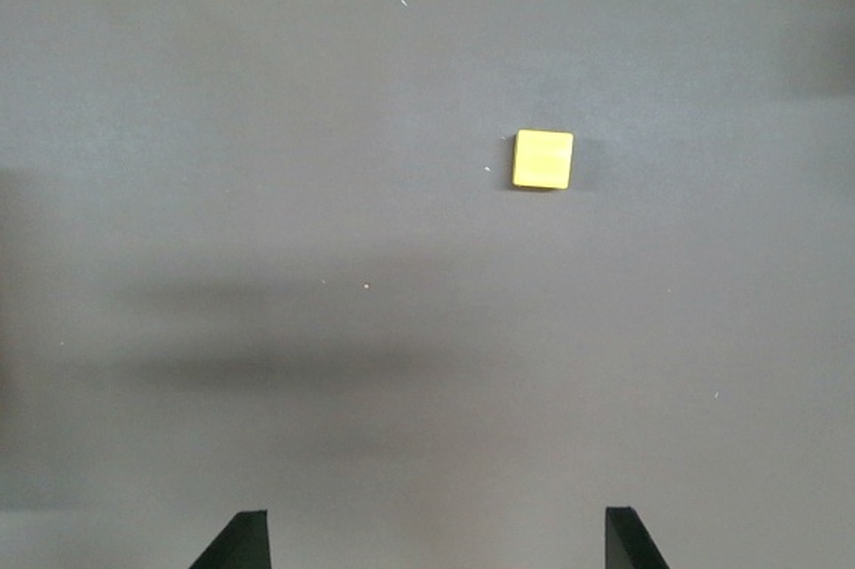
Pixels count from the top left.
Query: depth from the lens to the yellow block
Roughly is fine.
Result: 21 inches
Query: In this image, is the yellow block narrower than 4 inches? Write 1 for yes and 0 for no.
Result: 1
